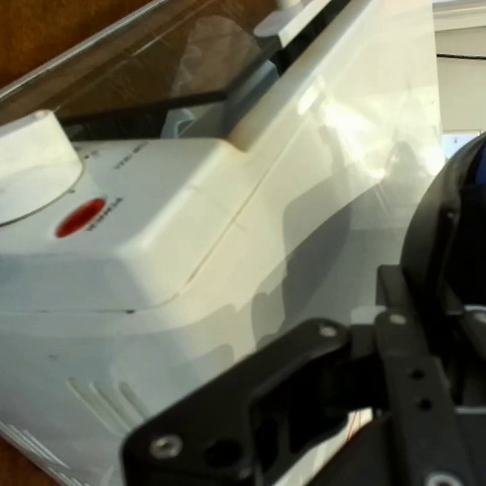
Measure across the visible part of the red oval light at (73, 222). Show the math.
Actual span ≈ 1.6 cm
Opposite edges: (57, 237), (102, 199)
Apparent span = sqrt((102 - 57)^2 + (237 - 199)^2) = 59 px
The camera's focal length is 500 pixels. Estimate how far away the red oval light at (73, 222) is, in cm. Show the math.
Distance = focal length * actual span / apparent span = 500 * 1.6 / 59 = 13.6 cm
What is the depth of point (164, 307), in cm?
12.8
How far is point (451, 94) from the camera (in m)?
3.243
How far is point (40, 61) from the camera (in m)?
0.305
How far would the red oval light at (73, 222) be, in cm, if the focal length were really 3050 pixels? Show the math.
Distance = focal length * actual span / apparent span = 3050 * 1.6 / 59 = 82.7 cm
